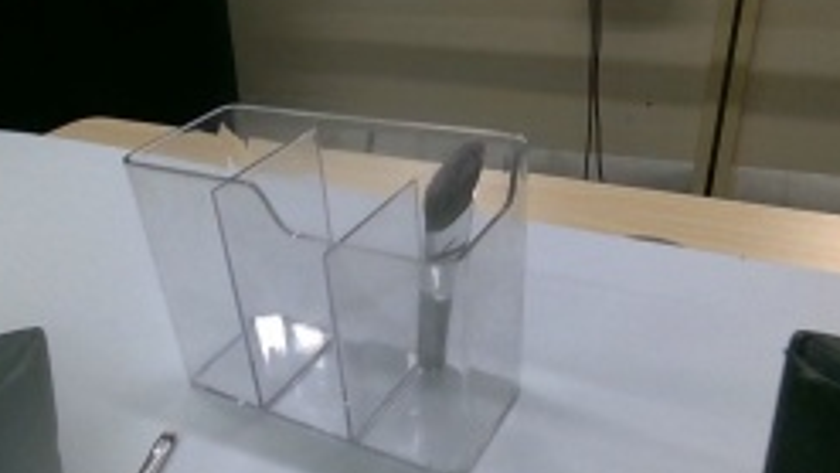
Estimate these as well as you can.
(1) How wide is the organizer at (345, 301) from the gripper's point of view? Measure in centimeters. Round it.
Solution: Approx. 13cm.
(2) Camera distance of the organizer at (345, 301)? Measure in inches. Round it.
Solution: Approx. 9in.
